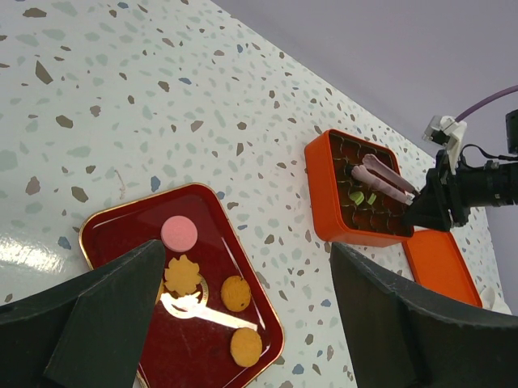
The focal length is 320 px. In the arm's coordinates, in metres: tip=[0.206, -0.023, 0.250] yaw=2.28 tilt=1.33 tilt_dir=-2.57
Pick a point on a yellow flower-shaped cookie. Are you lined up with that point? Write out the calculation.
Yellow flower-shaped cookie: pixel (182, 276)
Where the gripper would land, going straight down: (140, 304)
Gap right in the image ≈ 0.038 m
Gap up in the image ≈ 0.031 m
Image right, in the arm's axes = (cos(yaw), sin(yaw)) = (cos(2.28), sin(2.28)) = (-0.651, 0.759)
Image up, in the arm's axes = (-sin(yaw), cos(yaw)) = (-0.759, -0.651)
Move = gap right × image right + gap up × image up = 0.038 × (-0.651, 0.759) + 0.031 × (-0.759, -0.651) = (-0.048, 0.009) m
Target = tip + move = (0.206, -0.023) + (-0.048, 0.009) = (0.158, -0.014) m
Length of the move = √((-0.048)² + 0.009²) = 0.049 m
Lined up (within 0.02 m)? 0.049 ≥ 0.02, so no
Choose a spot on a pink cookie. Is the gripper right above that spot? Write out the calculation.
Pink cookie: pixel (179, 232)
Where the gripper would land, going straight down: (140, 304)
Gap right in the image ≈ 0.030 m
Gap up in the image ≈ 0.085 m
Image right, in the arm's axes = (cos(yaw), sin(yaw)) = (cos(2.28), sin(2.28)) = (-0.651, 0.759)
Image up, in the arm's axes = (-sin(yaw), cos(yaw)) = (-0.759, -0.651)
Move = gap right × image right + gap up × image up = 0.030 × (-0.651, 0.759) + 0.085 × (-0.759, -0.651) = (-0.084, -0.033) m
Target = tip + move = (0.206, -0.023) + (-0.084, -0.033) = (0.122, -0.056) m
Length of the move = √((-0.084)² + (-0.033)²) = 0.090 m
Lined up (within 0.02 m)? 0.090 ≥ 0.02, so no
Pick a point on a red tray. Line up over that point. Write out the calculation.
Red tray: pixel (186, 355)
Where the gripper would land, going straight down: (140, 304)
Gap right in the image ≈ 0.055 m
Gap up in the image ≈ -0.050 m
Image right, in the arm's axes = (cos(yaw), sin(yaw)) = (cos(2.28), sin(2.28)) = (-0.651, 0.759)
Image up, in the arm's axes = (-sin(yaw), cos(yaw)) = (-0.759, -0.651)
Move = gap right × image right + gap up × image up = 0.055 × (-0.651, 0.759) + (-0.050) × (-0.759, -0.651) = (0.002, 0.074) m
Target = tip + move = (0.206, -0.023) + (0.002, 0.074) = (0.208, 0.051) m
Length of the move = √(0.002² + 0.074²) = 0.074 m
Lined up before moving (within 0.02 m)? 0.074 ≥ 0.02, so no
